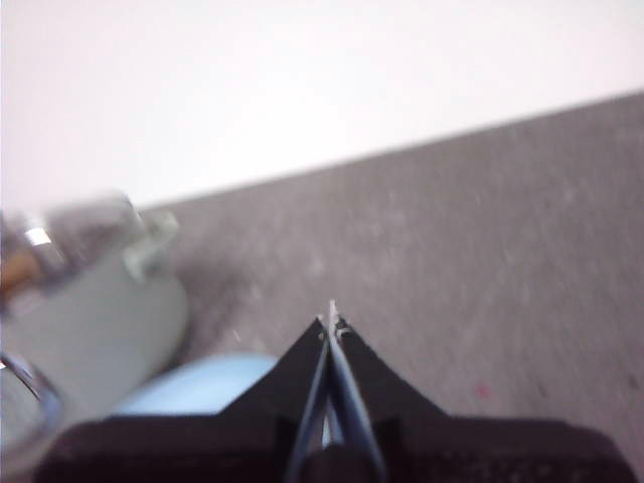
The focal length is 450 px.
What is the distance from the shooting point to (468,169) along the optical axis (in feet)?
2.059

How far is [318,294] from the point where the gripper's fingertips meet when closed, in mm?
338

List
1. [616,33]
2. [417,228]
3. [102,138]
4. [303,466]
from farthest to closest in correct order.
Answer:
[102,138] > [616,33] > [417,228] > [303,466]

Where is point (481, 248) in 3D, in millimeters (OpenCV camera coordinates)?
(152, 8, 455)

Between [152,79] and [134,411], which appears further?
[152,79]

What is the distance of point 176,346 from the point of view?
1.365ft

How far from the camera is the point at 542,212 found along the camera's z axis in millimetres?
478

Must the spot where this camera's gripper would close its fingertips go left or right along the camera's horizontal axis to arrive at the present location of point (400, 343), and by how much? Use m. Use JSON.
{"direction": "right", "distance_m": 0.058}

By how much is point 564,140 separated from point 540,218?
212mm

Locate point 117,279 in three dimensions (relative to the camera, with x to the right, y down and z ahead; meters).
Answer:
(-0.170, 0.031, 0.363)

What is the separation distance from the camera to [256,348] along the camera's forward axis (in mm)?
422

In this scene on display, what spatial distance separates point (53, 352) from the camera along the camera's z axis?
12.78 inches

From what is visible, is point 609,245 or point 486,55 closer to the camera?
point 609,245

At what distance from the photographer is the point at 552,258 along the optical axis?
407mm

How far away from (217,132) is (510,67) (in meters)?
0.493

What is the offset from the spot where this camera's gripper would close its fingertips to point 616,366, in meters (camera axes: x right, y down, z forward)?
(0.184, 0.056, 0.159)

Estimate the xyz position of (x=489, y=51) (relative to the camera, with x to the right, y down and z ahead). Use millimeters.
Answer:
(238, -282, 683)

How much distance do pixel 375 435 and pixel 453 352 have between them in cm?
29.1

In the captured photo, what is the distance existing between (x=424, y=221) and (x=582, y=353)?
0.840ft

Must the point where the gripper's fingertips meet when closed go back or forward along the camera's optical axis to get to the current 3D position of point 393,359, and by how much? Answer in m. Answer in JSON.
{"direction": "forward", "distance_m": 0.222}

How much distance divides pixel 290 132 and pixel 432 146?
24.4 cm

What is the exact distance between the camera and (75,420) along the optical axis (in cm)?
34.0

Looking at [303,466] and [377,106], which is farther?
[377,106]

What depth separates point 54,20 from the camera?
74.7 cm

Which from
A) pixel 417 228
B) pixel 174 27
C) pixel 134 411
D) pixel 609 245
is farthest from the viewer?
pixel 174 27

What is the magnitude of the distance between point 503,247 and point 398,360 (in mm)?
170

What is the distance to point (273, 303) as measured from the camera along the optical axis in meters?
0.480
